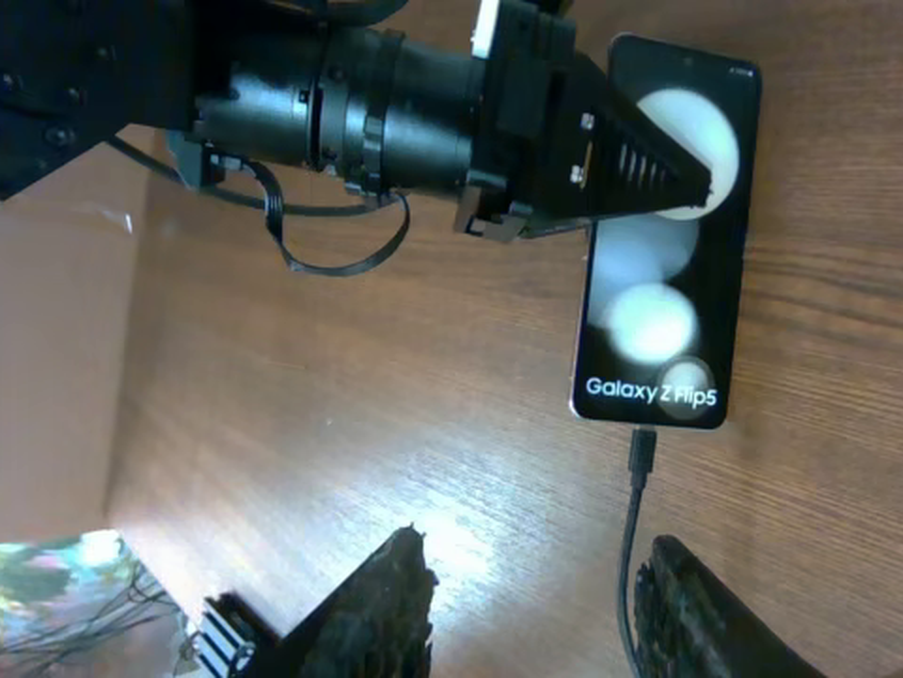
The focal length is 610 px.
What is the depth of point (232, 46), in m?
0.199
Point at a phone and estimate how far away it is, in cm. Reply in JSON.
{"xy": [665, 257], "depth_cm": 26.7}
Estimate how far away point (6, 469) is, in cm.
69.6
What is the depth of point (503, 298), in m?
0.366
